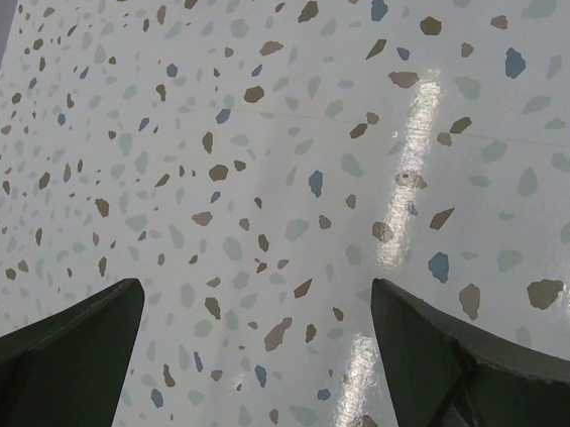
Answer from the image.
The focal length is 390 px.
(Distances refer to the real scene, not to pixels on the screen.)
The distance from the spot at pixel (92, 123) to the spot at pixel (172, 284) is 20.1 cm.
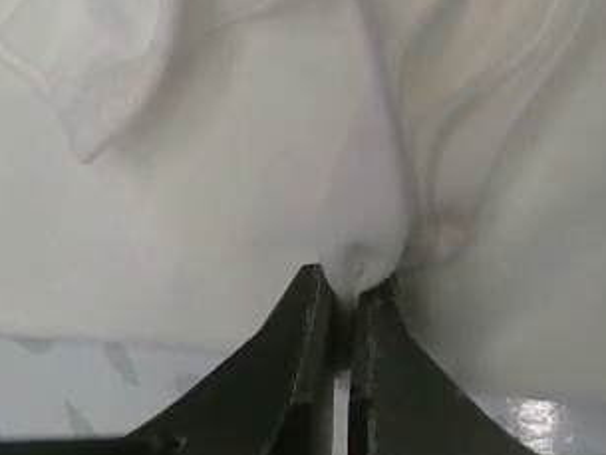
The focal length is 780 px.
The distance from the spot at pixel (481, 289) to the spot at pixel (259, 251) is 5.8 cm.
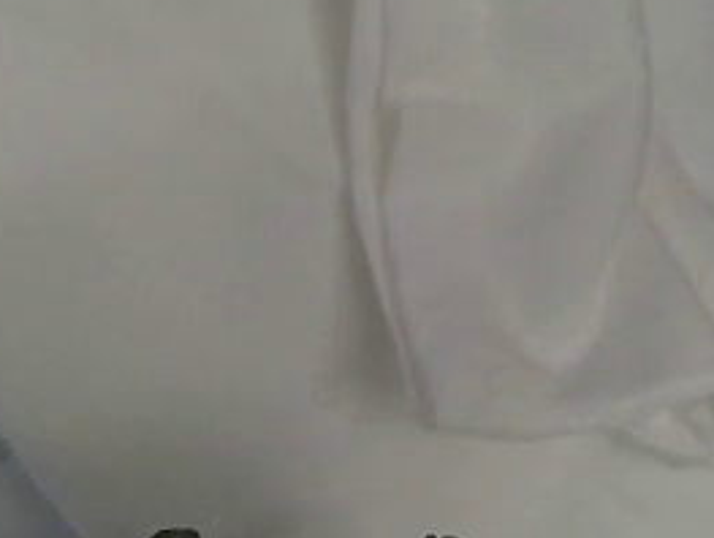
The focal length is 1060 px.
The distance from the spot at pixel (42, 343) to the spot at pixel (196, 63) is 5.3 cm.
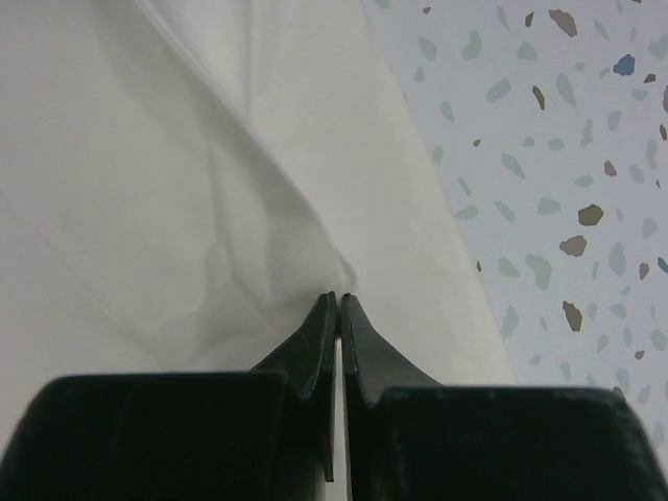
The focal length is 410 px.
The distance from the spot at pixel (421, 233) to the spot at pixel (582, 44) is 16.8 cm.
